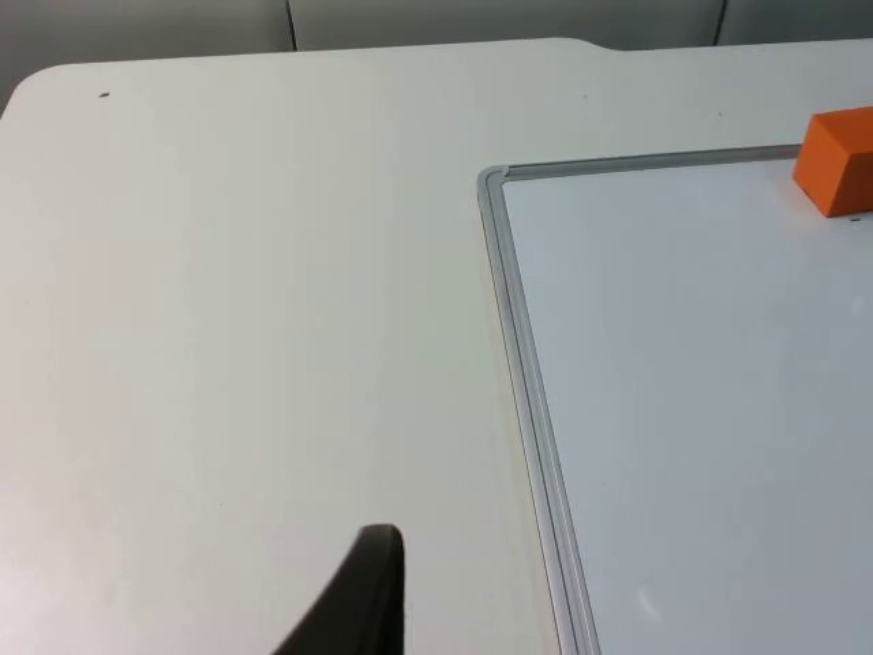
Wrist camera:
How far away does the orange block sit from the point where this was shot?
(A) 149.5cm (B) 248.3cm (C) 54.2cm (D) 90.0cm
(C)
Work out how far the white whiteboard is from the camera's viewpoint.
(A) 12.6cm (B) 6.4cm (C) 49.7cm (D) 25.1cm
(C)
